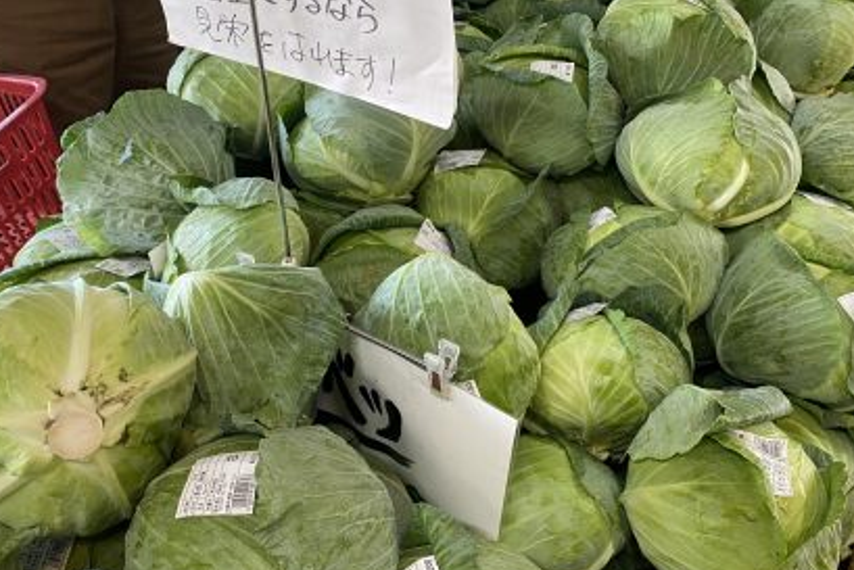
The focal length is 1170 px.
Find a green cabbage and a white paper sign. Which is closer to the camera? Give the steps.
Green cabbage: at (44, 401), depth ≈ 88.8 cm
White paper sign: at (422, 431), depth ≈ 105.5 cm
Comparison: 88.8 < 105.5
Closer to the camera: green cabbage
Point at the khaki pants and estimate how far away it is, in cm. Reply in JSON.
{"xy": [55, 30], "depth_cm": 187.8}
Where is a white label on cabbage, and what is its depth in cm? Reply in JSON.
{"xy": [220, 487], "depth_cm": 93.3}
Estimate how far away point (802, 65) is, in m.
1.601
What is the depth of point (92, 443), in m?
0.906
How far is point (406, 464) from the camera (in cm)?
109.7
